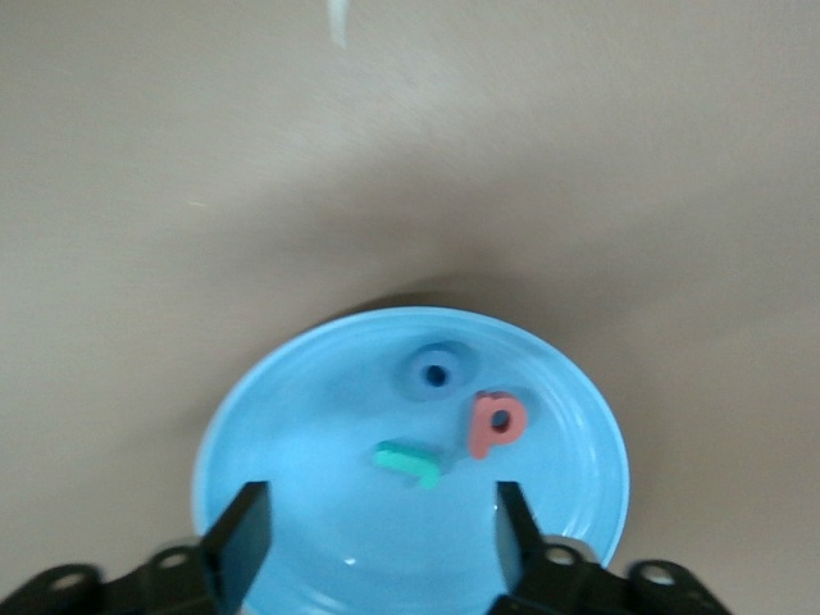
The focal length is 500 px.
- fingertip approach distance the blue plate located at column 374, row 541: 3 inches.
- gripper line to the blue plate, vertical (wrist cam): Down by 2 inches.
